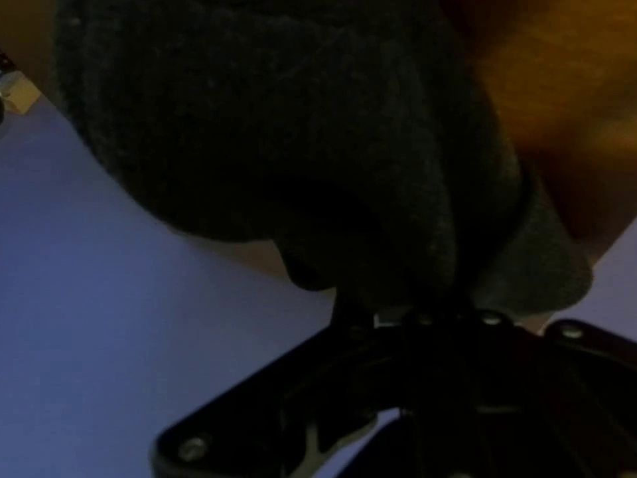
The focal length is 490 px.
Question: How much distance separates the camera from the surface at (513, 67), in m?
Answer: 0.141 m from the camera.

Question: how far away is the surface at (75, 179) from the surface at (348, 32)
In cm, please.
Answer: Best guess: 56.9 cm.

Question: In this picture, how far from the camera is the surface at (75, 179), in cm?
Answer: About 58.7 cm.

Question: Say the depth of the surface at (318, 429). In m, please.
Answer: I'd estimate 0.112 m.

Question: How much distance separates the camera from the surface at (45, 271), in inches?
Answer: The depth is 21.1 in.

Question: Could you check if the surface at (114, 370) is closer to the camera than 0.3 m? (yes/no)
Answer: No

